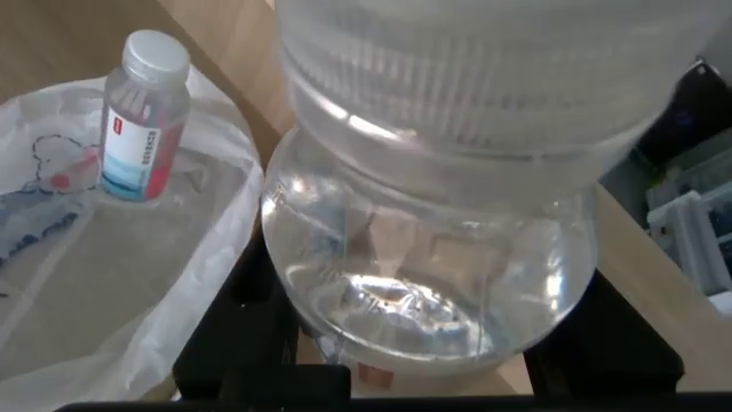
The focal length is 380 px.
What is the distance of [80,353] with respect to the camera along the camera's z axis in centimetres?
29.3

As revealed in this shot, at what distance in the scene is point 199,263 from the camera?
0.339 m

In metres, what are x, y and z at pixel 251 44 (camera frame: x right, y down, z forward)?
(-0.127, -0.177, 0.409)

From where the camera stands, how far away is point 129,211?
0.363 metres

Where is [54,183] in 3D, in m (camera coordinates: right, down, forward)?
(-0.286, -0.018, 0.337)

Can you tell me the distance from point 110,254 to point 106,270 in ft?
0.051

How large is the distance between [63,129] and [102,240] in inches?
4.35

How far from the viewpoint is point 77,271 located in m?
0.319

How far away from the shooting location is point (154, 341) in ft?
0.912

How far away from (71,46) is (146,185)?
0.241m

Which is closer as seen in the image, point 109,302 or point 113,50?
point 109,302

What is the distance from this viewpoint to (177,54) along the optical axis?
0.908 ft

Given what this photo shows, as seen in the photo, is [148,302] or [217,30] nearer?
[148,302]

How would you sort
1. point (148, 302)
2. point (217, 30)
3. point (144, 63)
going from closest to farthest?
1. point (144, 63)
2. point (148, 302)
3. point (217, 30)

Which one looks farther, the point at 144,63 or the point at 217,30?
the point at 217,30

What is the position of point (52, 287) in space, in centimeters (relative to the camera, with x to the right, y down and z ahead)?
(-26.0, 7.0, 30.5)

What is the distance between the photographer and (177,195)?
397mm

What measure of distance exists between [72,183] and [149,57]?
0.559 feet

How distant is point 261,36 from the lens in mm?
396

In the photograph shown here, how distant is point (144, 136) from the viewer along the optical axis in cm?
27.5

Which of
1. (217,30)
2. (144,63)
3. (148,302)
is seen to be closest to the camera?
(144,63)

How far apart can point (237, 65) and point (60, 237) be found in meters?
0.252

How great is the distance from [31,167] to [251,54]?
0.234m
